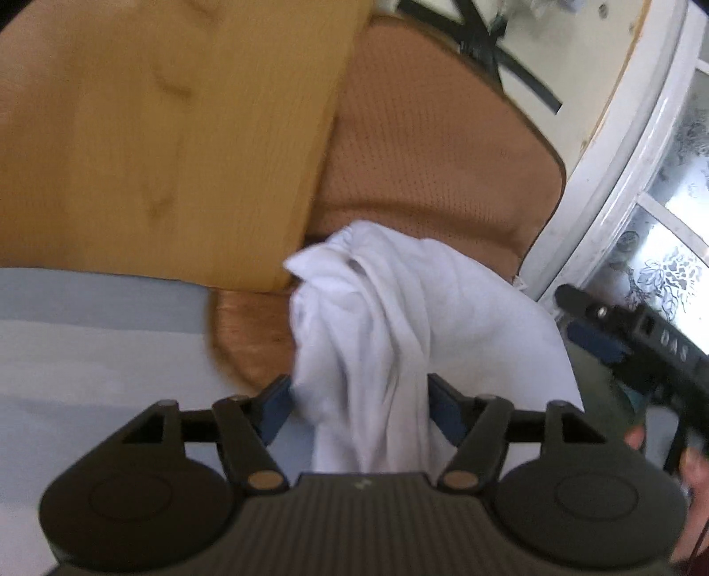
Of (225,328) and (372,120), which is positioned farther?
(372,120)

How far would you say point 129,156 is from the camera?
17.4 centimetres

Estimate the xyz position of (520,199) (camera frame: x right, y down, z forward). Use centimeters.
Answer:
(19.2, -12.5, 35.9)

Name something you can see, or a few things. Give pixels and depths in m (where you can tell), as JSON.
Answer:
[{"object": "brown quilted cushion", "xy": [426, 146], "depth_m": 0.262}, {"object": "frosted window", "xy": [678, 186]}]

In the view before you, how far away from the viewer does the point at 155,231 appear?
0.708ft

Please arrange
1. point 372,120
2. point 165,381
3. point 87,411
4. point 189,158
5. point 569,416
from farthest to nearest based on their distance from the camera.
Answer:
point 372,120 > point 189,158 > point 165,381 > point 87,411 > point 569,416

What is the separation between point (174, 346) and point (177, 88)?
0.556 feet

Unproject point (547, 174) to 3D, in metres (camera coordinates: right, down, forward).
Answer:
(0.237, -0.163, 0.355)

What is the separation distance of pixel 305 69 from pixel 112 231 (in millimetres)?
188

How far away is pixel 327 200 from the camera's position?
258 millimetres

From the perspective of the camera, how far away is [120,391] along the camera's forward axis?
0.429ft

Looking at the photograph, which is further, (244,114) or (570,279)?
(570,279)

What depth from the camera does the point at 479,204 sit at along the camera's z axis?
33.5 centimetres

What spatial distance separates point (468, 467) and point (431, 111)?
0.268 meters

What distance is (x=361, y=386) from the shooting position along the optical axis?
0.138 metres

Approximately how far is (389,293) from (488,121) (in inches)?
9.29

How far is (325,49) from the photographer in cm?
18.0

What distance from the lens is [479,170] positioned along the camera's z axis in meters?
0.304
